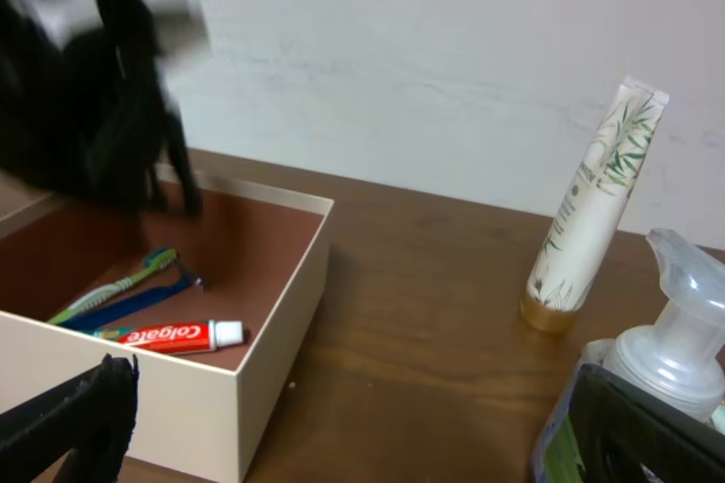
Counting pixel rows from the top of the image, which of the bottle near (660, 358) or the toothbrush near (157, 262) has the higher row index?
A) the toothbrush
B) the bottle
B
Raising the minimum range of a depth filter until one of the toothbrush near (157, 262) or the bottle near (660, 358) is dropped, which goes first?
A) the bottle
B) the toothbrush
A
In a depth image where larger numbers mean farther from the camera, which would have the smaller value, the toothbrush near (157, 262) or the bottle near (660, 358)?
A) the bottle
B) the toothbrush
A
If the toothbrush near (157, 262) tows the bottle near (660, 358) behind it, which way is the pair heading in the image, right or left?
A) left
B) right
A
Would a robot be mistaken if it reported that the toothbrush near (157, 262) appears right of the bottle near (660, 358) in the camera image?
A) yes
B) no
A
